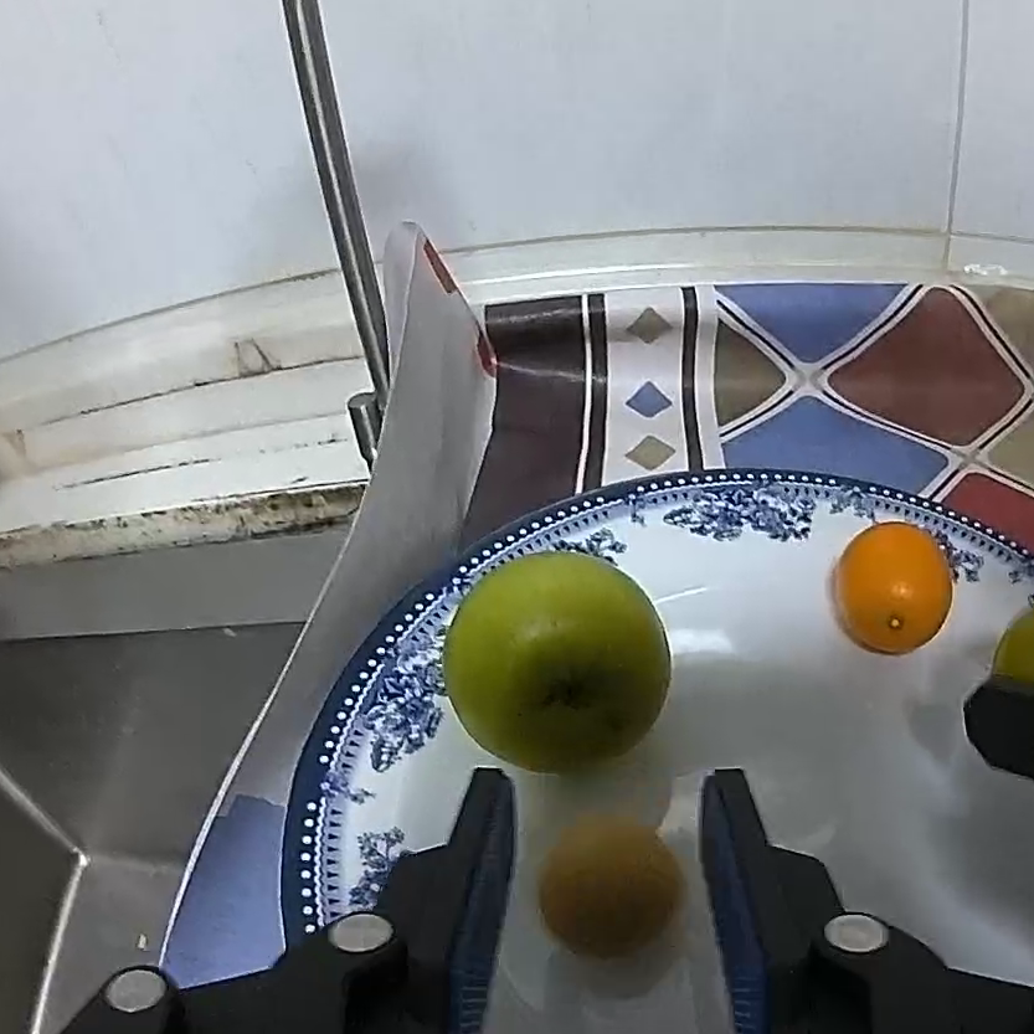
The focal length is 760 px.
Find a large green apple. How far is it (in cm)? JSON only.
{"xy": [555, 659], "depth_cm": 15.3}
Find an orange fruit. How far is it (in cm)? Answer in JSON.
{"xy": [894, 586], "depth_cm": 18.1}
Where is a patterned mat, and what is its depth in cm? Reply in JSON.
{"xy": [864, 401], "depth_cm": 29.1}
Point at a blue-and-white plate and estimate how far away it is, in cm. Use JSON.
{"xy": [417, 734], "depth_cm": 17.9}
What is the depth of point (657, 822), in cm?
16.5
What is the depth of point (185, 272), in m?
0.281
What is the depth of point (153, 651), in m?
0.248
